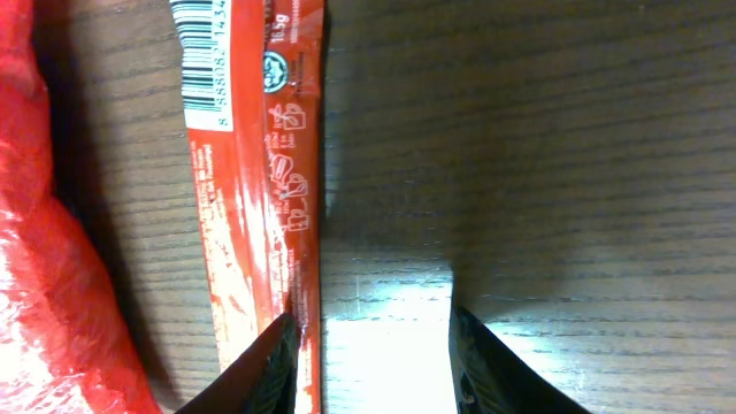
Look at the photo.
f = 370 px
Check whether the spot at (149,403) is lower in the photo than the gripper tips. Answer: Yes.
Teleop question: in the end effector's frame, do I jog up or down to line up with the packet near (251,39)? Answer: Up.
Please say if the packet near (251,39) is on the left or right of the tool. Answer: Left.
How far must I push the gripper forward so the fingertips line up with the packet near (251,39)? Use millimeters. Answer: 13 millimeters.
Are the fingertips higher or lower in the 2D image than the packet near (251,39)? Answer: Lower.
